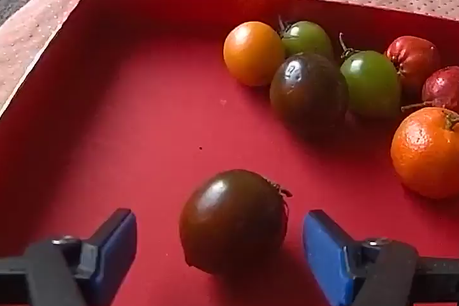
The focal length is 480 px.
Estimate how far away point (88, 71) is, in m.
0.251
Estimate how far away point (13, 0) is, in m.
0.676
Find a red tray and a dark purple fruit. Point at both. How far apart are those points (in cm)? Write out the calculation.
Red tray: pixel (129, 111), depth ≈ 23.2 cm
Dark purple fruit: pixel (235, 217), depth ≈ 15.4 cm
Offset in the image plane ≈ 6.1 cm
Depth offset = 23.2 - 15.4 = 7.8 cm
Distance = √(offset in the image plane² + depth offset²) = √(6.1² + 7.8²) = 9.9 cm
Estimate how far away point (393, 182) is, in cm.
20.3
